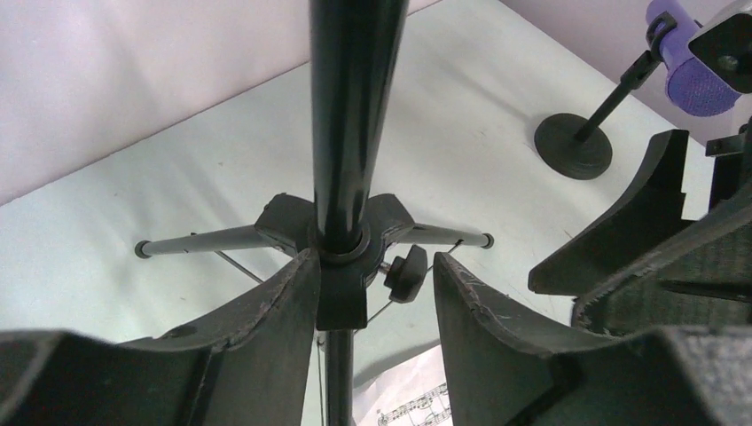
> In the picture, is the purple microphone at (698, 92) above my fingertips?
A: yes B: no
A: yes
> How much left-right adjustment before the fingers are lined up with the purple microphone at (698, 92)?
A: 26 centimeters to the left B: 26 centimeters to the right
B: 26 centimeters to the right
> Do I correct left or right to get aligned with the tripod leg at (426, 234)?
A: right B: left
A: right
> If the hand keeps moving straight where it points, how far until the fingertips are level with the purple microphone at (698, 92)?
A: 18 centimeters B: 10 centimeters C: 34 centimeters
A: 18 centimeters
